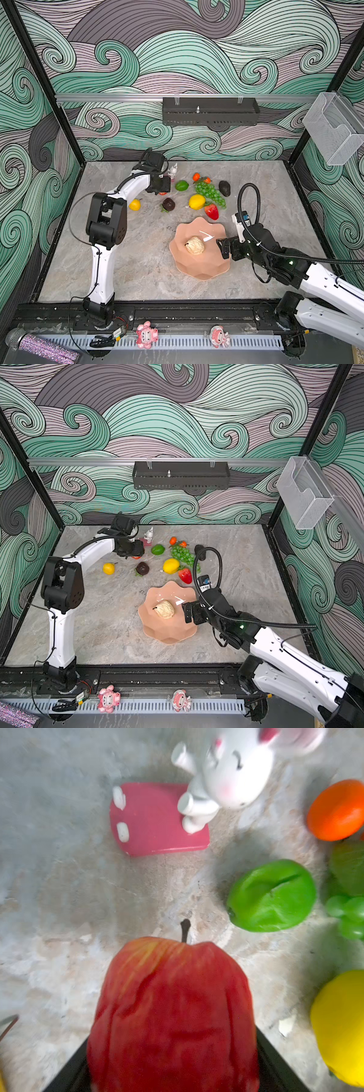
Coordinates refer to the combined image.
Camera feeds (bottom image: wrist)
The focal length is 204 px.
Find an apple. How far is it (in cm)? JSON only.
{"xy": [173, 1012], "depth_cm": 6.0}
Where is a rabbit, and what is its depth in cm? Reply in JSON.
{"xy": [226, 769], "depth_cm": 9.8}
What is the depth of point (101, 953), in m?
0.16
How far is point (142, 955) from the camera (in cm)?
6.8
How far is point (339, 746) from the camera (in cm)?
20.1
